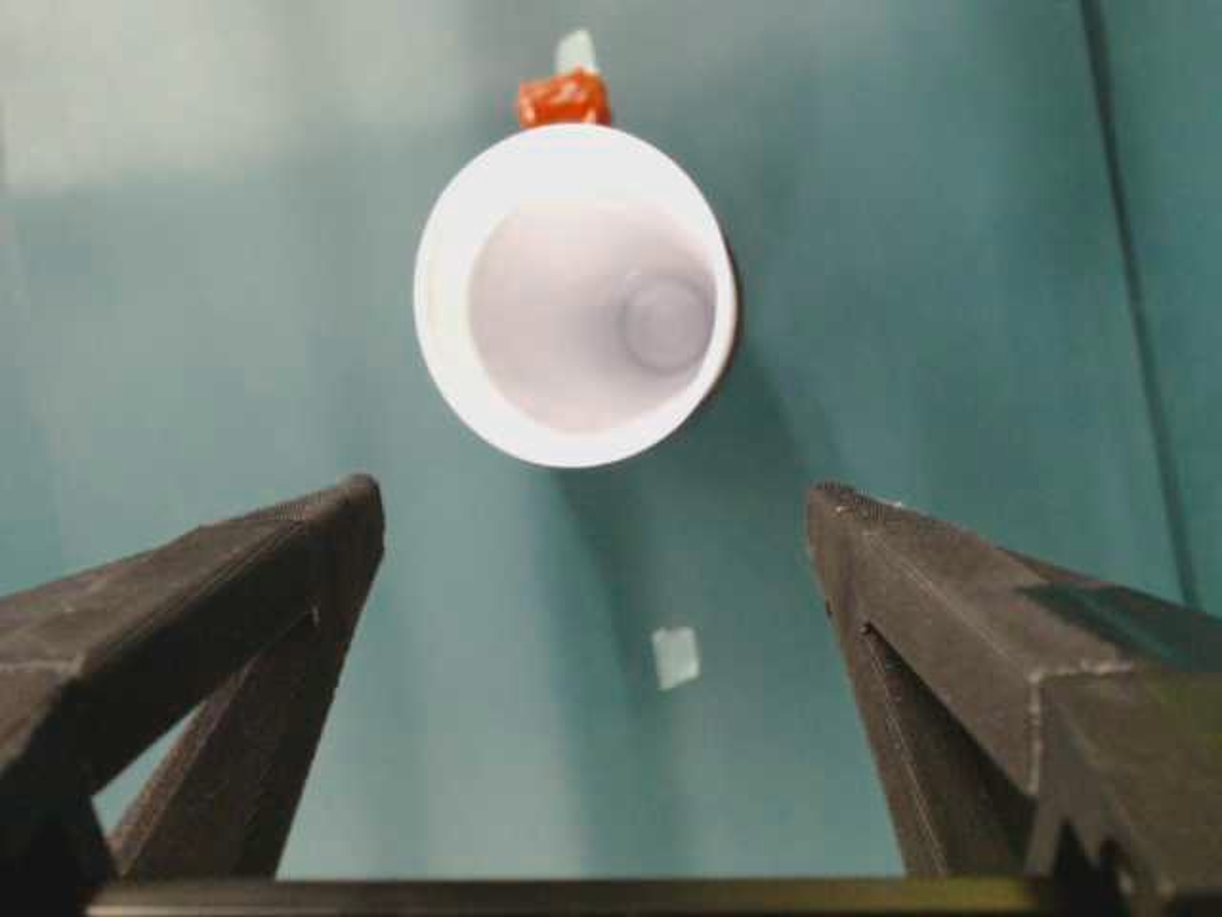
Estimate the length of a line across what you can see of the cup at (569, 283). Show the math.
Real size ≈ 7.8 cm
Opposite edges: (519, 133), (627, 458)
Size in the image = sqrt((627 - 519)^2 + (458 - 133)^2) = 342 px
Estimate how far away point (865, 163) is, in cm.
35.7
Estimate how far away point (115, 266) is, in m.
0.372
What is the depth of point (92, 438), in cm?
37.3
